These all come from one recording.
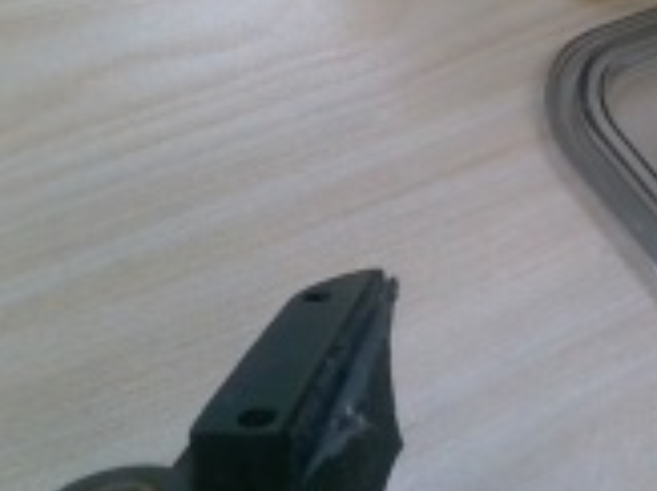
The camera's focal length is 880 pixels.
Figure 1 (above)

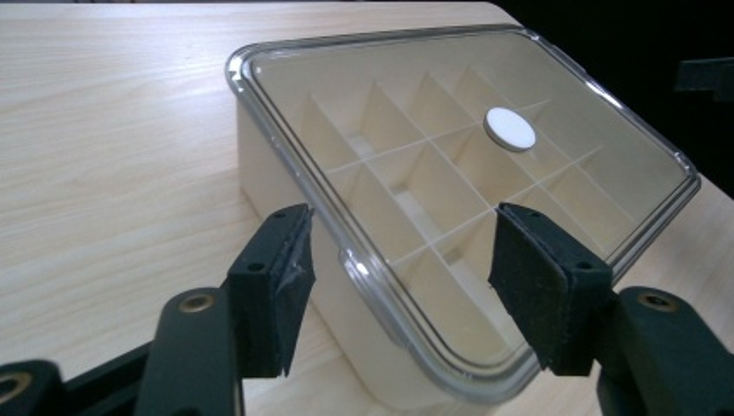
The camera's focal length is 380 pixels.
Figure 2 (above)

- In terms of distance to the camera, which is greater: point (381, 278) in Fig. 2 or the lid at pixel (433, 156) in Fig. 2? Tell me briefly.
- The lid at pixel (433, 156) in Fig. 2, by depth.
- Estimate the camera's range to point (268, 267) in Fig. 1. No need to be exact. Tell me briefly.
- Roughly 173mm from the viewpoint.
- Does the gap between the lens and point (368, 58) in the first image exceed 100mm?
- yes
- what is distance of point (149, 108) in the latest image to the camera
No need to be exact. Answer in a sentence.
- Its depth is about 261mm.
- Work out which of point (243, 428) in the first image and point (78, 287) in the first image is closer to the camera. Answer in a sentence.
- Point (243, 428) in the first image is nearer the lens.
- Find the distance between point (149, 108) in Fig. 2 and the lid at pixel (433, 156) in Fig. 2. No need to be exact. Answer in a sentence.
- It comes to 200mm.
